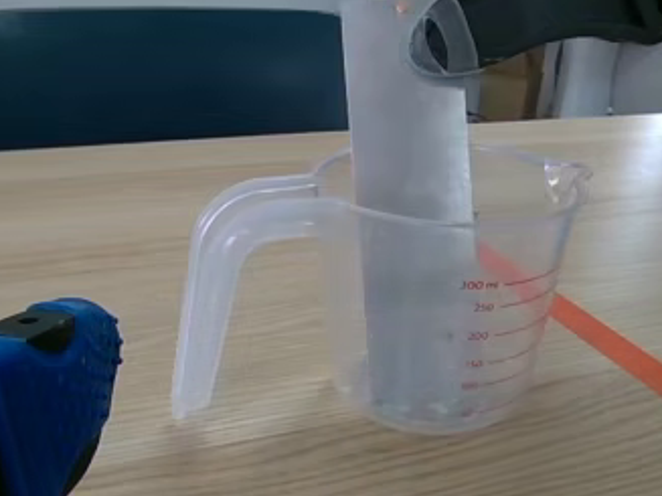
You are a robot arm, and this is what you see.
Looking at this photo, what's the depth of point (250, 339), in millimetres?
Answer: 346 millimetres
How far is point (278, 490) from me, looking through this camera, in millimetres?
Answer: 251 millimetres
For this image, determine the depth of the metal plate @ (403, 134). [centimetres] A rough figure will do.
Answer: 29 centimetres
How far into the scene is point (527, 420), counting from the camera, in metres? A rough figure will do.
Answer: 0.30 metres
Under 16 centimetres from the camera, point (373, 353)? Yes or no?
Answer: no
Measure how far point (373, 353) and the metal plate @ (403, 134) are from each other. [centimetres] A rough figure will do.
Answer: 8 centimetres
